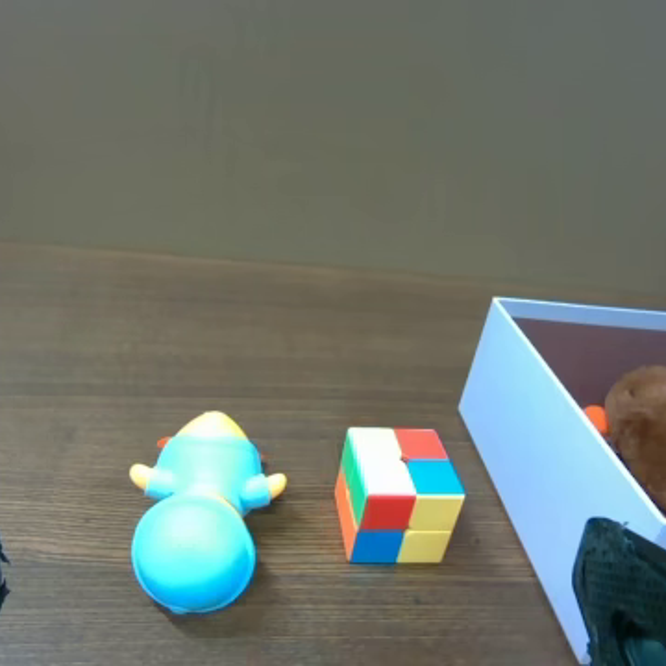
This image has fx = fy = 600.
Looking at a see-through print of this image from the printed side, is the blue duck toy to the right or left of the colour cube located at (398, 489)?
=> left
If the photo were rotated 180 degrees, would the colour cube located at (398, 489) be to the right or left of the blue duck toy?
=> left
